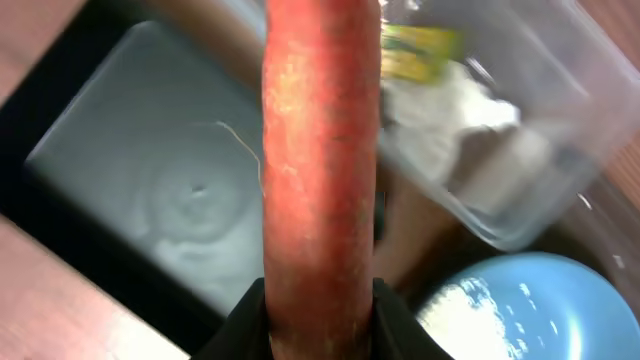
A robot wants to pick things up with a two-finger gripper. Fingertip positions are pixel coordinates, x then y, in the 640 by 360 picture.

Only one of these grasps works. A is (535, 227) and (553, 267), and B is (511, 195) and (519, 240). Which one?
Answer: B

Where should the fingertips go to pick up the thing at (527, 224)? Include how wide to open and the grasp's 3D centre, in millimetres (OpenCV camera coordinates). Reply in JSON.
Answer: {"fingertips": [[461, 244], [550, 201]], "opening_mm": 77, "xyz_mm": [143, 33, 250]}

